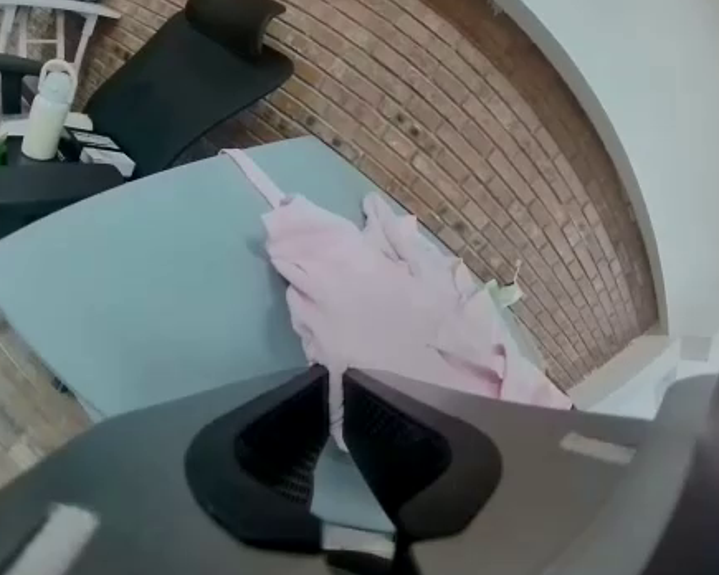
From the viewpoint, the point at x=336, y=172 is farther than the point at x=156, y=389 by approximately 0.429 m.
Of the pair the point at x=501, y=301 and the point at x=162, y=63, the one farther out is the point at x=501, y=301.
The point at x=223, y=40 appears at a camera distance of 0.394 m.
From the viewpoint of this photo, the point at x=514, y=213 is 0.797 m away.
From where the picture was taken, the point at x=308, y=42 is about 0.508 m away.
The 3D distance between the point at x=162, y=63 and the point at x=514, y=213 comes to 1.209 m.
